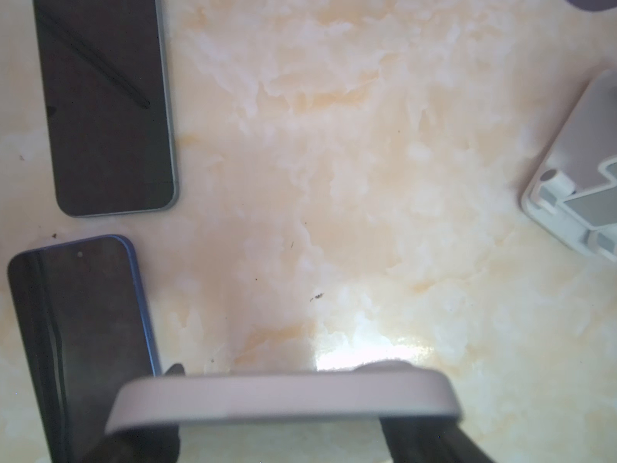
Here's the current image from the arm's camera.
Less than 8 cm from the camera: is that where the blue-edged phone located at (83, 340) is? nope
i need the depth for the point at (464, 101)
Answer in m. 0.189 m
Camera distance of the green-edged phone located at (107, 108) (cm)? 14.3 cm
